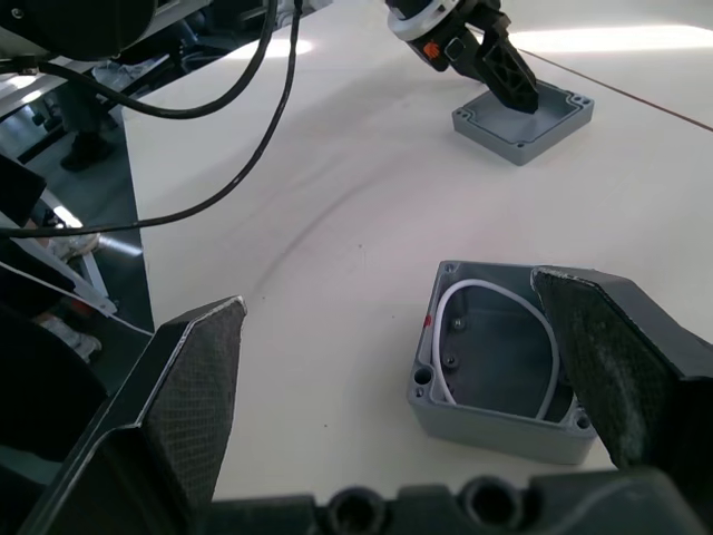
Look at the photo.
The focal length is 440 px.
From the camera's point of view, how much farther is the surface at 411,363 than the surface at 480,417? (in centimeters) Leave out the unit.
7

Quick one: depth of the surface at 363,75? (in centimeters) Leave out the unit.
43

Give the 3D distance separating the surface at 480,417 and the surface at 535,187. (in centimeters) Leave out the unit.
18

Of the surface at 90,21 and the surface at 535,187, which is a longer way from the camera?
surface at 535,187

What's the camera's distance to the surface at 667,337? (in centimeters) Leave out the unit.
6

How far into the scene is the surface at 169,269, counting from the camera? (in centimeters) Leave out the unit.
31

